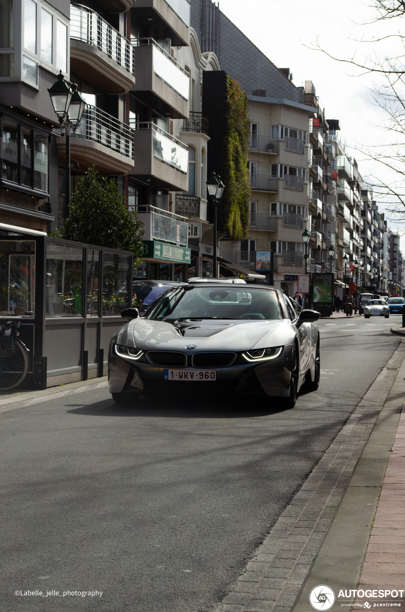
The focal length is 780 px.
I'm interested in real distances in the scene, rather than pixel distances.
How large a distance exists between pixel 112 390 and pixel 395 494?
4407mm

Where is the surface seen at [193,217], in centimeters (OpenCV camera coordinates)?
(-49, -455, 4041)

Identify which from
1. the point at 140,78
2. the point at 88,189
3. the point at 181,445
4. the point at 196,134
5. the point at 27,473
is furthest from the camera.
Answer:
the point at 196,134

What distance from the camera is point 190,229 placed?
132 ft

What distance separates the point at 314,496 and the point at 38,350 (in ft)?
19.5

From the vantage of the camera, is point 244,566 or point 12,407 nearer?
point 244,566

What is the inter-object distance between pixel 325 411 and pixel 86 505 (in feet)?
15.0

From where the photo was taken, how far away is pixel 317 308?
5616 cm

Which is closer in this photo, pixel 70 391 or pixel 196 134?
pixel 70 391

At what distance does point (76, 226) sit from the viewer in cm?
1883

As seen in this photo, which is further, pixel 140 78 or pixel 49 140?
pixel 140 78

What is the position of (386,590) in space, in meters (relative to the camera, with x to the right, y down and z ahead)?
(0.70, 1.09, 3.00)

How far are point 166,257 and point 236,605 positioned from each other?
30.7m

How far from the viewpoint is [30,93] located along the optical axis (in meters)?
21.6

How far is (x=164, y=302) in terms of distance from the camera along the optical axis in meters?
9.65

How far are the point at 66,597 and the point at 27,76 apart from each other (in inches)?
792

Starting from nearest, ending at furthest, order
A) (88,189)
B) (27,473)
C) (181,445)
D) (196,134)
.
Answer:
(27,473)
(181,445)
(88,189)
(196,134)

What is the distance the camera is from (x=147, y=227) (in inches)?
1240

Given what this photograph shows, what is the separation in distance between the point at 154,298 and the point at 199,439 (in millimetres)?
10710

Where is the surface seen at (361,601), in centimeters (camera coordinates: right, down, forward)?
(60, 110, 293)

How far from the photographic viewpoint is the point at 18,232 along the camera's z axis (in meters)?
9.93

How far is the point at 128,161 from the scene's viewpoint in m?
28.6

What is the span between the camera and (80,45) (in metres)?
25.0
